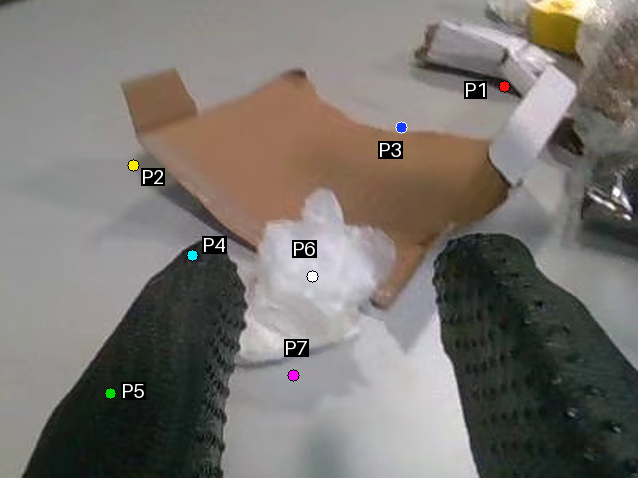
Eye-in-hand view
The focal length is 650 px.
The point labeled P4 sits 9.5 centimeters from the camera.
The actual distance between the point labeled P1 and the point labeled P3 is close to 8.5 centimeters.
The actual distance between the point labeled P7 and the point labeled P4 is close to 17.2 centimeters.
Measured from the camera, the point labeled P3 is 39.5 centimeters away.
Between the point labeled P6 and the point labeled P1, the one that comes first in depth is the point labeled P6.
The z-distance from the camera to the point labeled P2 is 38.2 centimeters.
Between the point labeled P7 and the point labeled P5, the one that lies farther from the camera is the point labeled P7.
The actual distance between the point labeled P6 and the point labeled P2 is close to 18.1 centimeters.
